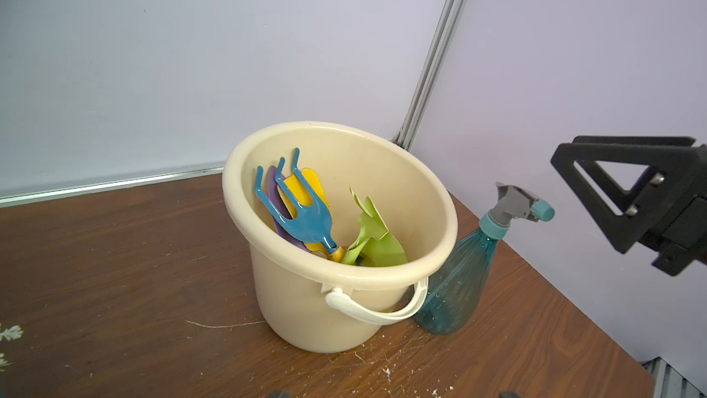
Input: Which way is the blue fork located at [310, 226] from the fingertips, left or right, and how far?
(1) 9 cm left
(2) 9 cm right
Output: 1
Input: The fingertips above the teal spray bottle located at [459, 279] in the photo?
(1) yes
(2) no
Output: 2
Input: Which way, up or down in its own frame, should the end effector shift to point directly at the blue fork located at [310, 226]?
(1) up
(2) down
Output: 2
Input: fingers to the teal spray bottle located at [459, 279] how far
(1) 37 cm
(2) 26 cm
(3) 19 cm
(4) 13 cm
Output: 2
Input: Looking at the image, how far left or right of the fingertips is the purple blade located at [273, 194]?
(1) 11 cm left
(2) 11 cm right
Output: 1
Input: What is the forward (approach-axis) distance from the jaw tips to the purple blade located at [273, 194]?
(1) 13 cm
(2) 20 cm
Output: 2
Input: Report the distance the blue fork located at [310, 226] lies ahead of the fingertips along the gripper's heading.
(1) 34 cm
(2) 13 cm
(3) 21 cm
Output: 3
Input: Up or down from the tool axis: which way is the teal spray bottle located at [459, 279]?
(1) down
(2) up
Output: 1
